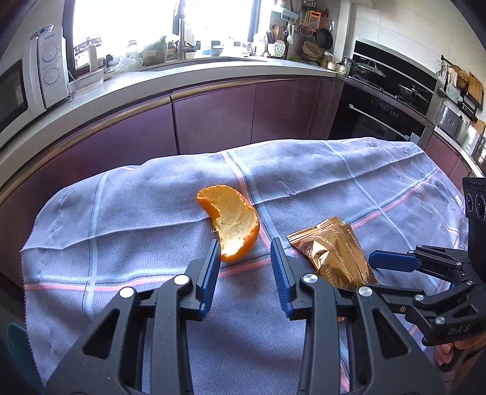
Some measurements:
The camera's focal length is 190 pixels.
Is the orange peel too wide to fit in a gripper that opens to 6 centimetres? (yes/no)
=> No
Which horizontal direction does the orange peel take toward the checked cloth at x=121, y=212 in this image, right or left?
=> Left
